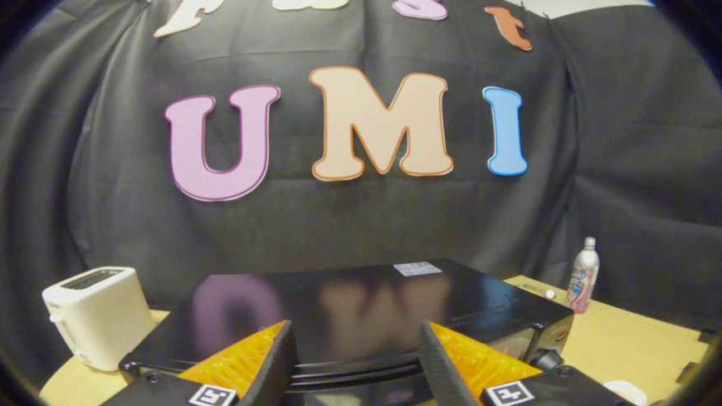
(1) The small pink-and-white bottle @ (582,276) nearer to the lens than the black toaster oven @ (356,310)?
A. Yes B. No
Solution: B
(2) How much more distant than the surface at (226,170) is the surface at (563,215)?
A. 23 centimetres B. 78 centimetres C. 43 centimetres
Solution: A
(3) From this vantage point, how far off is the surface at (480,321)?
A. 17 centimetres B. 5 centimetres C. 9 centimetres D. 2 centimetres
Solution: A
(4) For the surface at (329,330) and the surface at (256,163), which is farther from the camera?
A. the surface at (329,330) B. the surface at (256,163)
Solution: B
